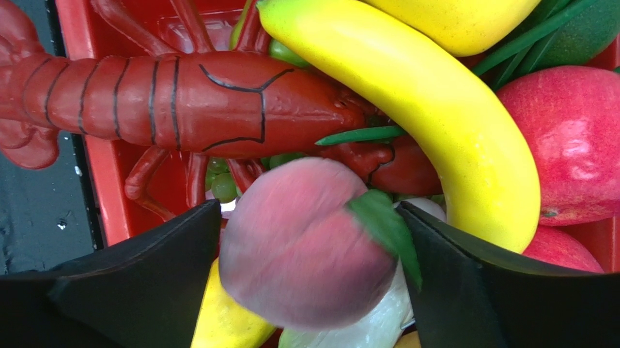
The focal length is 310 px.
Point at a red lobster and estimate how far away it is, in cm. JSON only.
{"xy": [182, 101], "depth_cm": 12.9}
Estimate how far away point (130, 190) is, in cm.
15.5
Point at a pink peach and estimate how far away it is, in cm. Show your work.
Position in the image: (305, 246)
Edge pixels: (268, 172), (331, 328)
Span in pixels = √((331 − 268)² + (328 − 172)²) = 168 px
Physical span ≈ 6.5 cm
Depth = focal length × physical span ÷ span in pixels = 310 × 6.5 ÷ 168 = 12.0 cm
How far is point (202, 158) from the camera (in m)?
0.166
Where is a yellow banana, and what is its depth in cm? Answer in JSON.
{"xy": [429, 108], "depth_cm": 12.2}
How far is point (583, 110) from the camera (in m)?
0.132
